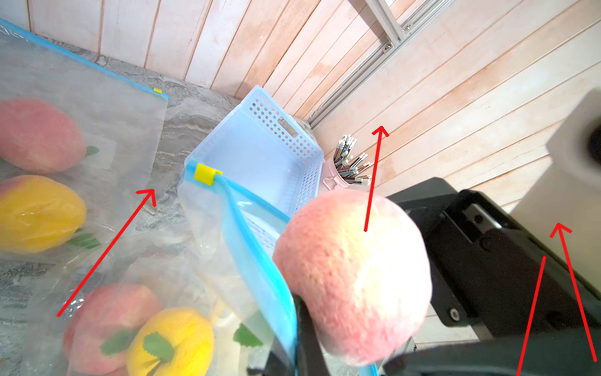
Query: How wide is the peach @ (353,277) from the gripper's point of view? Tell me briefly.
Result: It measures about 2.2 inches.
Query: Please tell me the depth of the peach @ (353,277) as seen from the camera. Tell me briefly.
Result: Maybe 3.0 inches.
